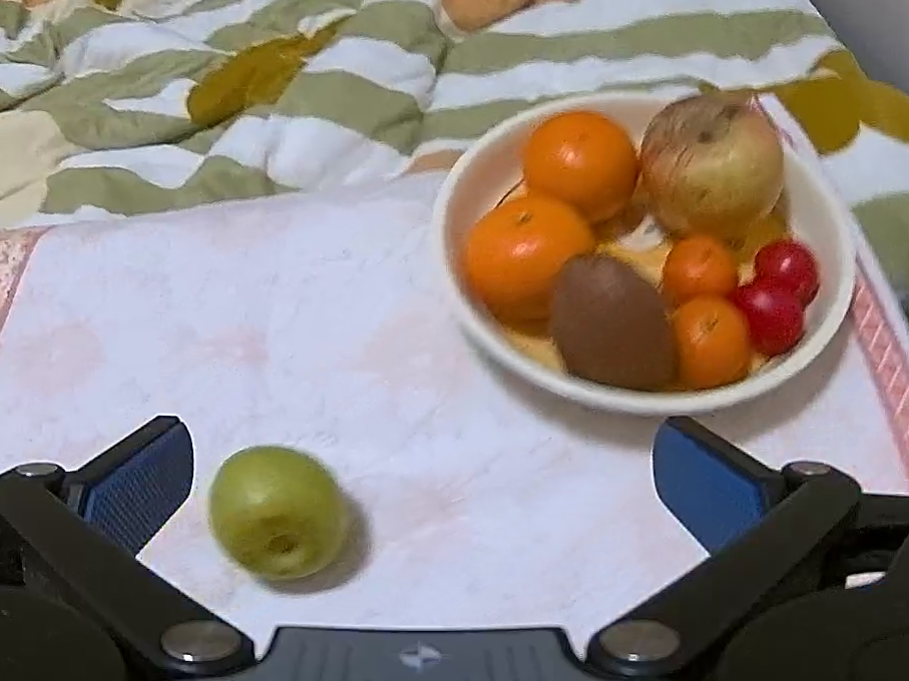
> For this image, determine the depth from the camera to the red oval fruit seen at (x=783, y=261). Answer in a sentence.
Its depth is about 30.6 cm.
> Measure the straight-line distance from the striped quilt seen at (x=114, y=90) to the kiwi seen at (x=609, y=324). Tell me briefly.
Roughly 77.1 cm in a straight line.
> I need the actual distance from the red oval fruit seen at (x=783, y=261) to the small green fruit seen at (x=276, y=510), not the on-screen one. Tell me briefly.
Roughly 23.6 cm in a straight line.
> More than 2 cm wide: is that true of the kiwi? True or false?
True
